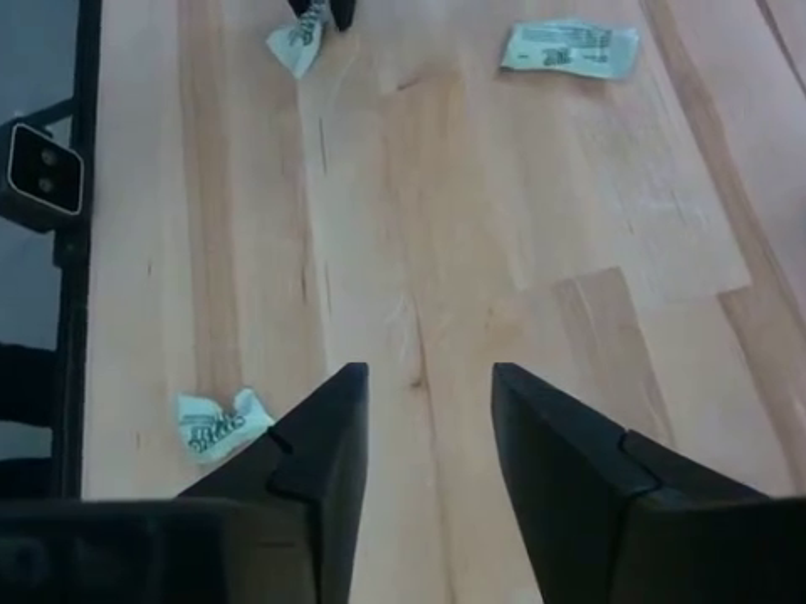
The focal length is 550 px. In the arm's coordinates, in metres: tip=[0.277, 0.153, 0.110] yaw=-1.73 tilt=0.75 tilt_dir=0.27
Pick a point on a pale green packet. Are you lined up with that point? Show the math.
Pale green packet: at (585, 49)
Where the gripper would land if lowered vertically: (527, 431)
Error right in the picture ~ 0.039 m
Error up in the picture ~ 0.171 m
Picture right, in the arm's axes = (cos(yaw), sin(yaw)) = (cos(-1.73), sin(-1.73)) = (-0.159, -0.987)
Picture up, in the arm's axes = (-sin(yaw), cos(yaw)) = (0.987, -0.159)
Move = error right * picture right + error up * picture up = 0.039 * (-0.159, -0.987) + 0.171 * (0.987, -0.159) = (0.163, -0.066) m
Goal = tip + move = (0.277, 0.153) + (0.163, -0.066) = (0.440, 0.087) m
Distance to move = sqrt(0.163**2 + (-0.066)**2) = 0.176 m
Lined up (within 0.02 m)? 0.176 >= 0.02, so no
